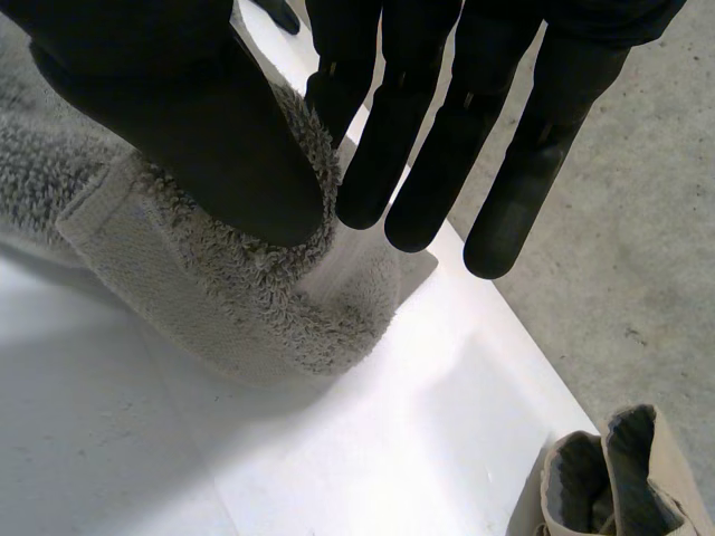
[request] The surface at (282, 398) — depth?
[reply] Approximately 18.4 cm
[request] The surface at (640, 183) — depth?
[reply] Approximately 53.8 cm
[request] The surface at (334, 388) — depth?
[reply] Approximately 21.2 cm
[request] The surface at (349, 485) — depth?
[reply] Approximately 18.1 cm
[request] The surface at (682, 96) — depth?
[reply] Approximately 51.4 cm
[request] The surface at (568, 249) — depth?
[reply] Approximately 58.1 cm
